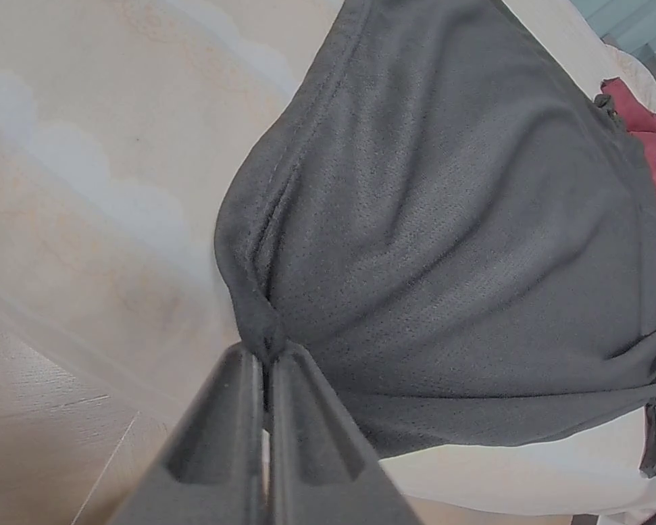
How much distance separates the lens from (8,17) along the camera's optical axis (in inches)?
2.55

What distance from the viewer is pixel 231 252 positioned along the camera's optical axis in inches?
3.97

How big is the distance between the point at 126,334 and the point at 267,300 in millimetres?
45

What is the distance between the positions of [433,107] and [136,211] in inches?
5.89

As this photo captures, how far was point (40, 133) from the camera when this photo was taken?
7.3cm

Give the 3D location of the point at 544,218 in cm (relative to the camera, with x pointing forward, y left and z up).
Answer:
(20.4, -13.4, 2.0)

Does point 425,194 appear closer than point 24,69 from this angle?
No

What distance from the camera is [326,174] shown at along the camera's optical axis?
0.12m

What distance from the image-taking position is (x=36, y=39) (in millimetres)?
71

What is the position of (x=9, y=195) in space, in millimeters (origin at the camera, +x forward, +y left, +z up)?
(73, 88, 13)

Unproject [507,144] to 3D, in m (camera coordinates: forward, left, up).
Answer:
(0.193, -0.109, 0.063)

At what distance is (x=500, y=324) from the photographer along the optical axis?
0.17 m

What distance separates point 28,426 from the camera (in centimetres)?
35.1

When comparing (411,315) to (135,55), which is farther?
(411,315)

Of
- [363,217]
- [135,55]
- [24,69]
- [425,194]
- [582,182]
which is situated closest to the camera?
[24,69]

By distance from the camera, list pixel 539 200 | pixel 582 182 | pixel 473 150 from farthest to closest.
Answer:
pixel 582 182, pixel 539 200, pixel 473 150

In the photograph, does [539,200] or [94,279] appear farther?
[539,200]

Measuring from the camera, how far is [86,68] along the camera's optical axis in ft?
0.27

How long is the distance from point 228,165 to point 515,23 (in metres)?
0.32

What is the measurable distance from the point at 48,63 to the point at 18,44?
0.01 metres

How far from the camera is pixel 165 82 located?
0.10 metres

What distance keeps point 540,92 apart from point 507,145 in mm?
100
